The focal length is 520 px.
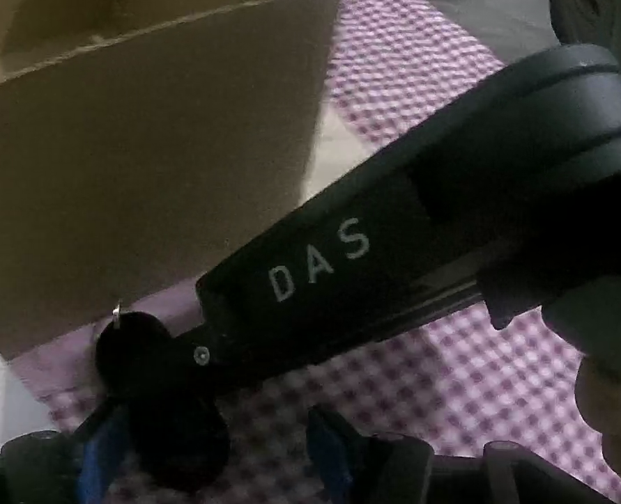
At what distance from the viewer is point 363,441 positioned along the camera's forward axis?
109mm

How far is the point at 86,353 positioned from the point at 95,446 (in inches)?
3.04

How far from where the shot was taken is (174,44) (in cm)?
11.1

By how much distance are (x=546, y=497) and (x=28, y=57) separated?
32.4cm

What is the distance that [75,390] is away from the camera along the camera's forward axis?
0.525ft

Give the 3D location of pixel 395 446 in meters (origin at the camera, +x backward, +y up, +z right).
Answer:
(-0.100, -0.039, 0.018)

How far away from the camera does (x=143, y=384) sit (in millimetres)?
128

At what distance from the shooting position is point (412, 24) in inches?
13.59

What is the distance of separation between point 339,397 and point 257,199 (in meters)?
0.074

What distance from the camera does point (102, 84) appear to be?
106mm

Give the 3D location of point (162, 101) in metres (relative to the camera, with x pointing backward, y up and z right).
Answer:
(-0.121, 0.037, -0.035)

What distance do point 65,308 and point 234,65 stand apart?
0.320 ft

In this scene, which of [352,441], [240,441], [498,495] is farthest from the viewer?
[240,441]

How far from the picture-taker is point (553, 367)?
19.8 centimetres

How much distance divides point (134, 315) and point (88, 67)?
0.089 m

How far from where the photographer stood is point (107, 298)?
0.170 m

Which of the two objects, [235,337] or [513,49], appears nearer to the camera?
[235,337]

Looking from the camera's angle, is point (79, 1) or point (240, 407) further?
point (79, 1)

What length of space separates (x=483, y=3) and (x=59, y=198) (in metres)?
1.757

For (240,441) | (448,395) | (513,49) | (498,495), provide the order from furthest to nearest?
(513,49) > (448,395) > (240,441) > (498,495)

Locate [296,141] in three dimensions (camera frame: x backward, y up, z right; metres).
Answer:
(-0.168, 0.036, -0.004)

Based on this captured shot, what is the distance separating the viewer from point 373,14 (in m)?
0.346

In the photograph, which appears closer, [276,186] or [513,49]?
[276,186]
